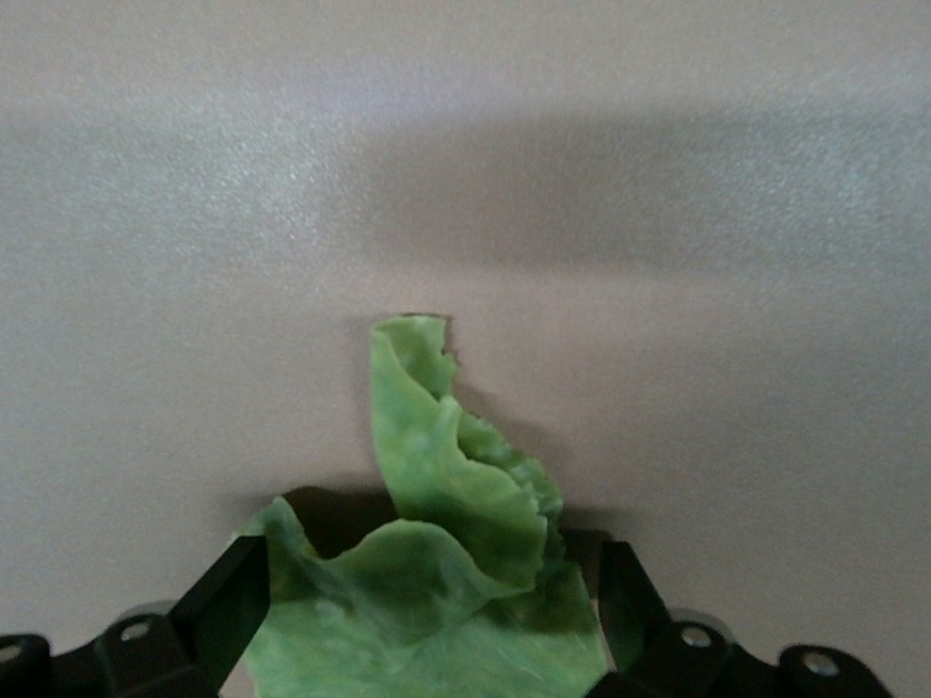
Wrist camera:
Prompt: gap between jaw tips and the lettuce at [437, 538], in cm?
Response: Estimated at 5 cm.

